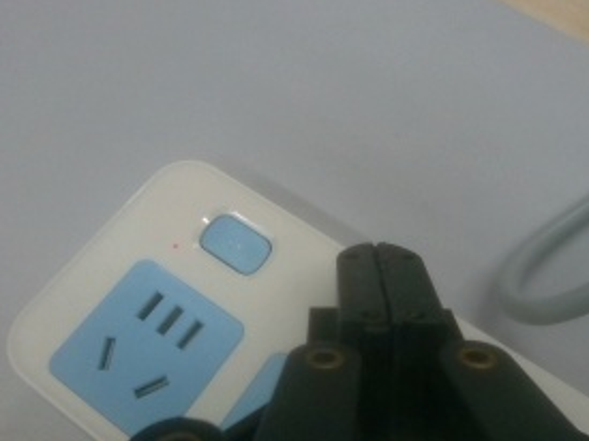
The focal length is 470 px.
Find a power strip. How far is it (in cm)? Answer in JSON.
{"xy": [153, 337], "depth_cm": 11.1}
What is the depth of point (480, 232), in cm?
15.8
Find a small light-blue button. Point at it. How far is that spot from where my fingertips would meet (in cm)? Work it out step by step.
Where the fingertips would meet: at (370, 279), depth ~ 11.2 cm
Small light-blue button: at (232, 240), depth ~ 12.1 cm
Ahead = object depth - fingertip depth = 12.1 - 11.2 = 0.9 cm
Right of the fingertips ~ -3.5 cm
Down from the fingertips ~ -1.0 cm
Total distance = sqrt(ahead**2 + right**2 + down**2) = sqrt(0.9**2 + (-3.5)**2 + (-1.0)**2) = 3.7 cm
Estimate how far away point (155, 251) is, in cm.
12.0
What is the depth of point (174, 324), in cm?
11.2
